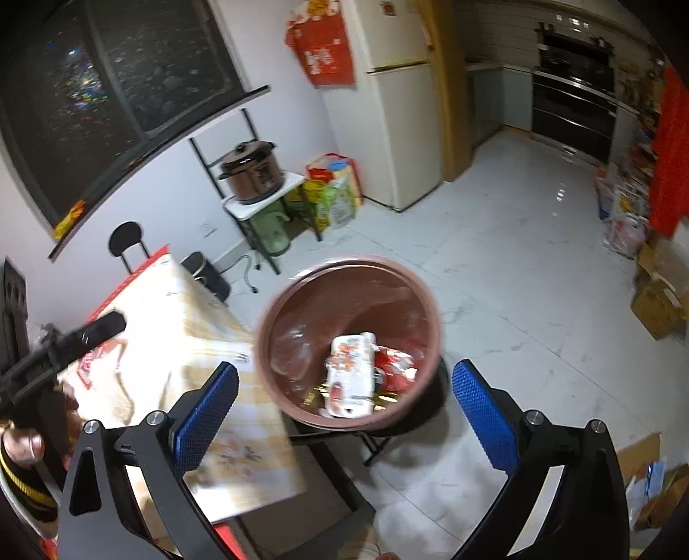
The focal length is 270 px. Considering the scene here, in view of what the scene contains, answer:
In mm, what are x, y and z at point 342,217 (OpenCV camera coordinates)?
(-5, -425, 1588)

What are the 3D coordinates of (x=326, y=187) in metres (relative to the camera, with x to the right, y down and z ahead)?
(-0.096, -0.571, 1.453)

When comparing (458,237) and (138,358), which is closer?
(138,358)

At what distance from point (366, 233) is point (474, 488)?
1.377 m

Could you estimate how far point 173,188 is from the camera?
1.172m

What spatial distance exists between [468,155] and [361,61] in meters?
1.153

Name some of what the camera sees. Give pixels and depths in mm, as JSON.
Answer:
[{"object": "yellow checked cloth", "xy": [181, 319], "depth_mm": 354}]

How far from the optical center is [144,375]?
0.326 metres

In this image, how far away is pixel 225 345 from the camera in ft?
1.160

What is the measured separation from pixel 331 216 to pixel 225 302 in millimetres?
813

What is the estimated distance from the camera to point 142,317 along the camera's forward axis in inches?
16.49

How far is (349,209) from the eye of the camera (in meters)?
1.593

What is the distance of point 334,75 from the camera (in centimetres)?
105.4

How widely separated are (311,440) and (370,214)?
1.441m

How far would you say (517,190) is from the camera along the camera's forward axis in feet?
4.851

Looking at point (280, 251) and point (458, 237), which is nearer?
point (458, 237)

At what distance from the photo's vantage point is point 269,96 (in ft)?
4.029
